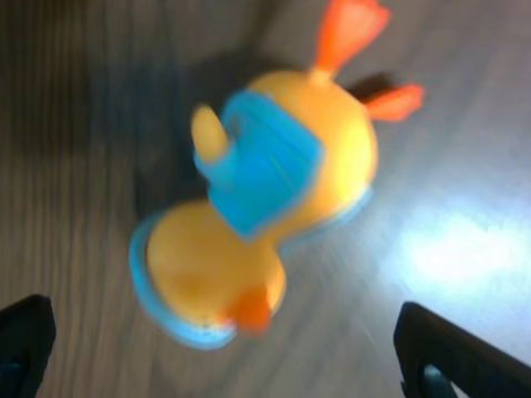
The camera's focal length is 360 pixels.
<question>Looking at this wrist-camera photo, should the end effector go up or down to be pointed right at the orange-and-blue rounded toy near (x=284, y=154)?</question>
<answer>up</answer>
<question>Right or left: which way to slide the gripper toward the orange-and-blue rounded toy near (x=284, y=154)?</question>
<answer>right</answer>
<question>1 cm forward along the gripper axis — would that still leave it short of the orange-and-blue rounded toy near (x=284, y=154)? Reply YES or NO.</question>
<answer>YES</answer>
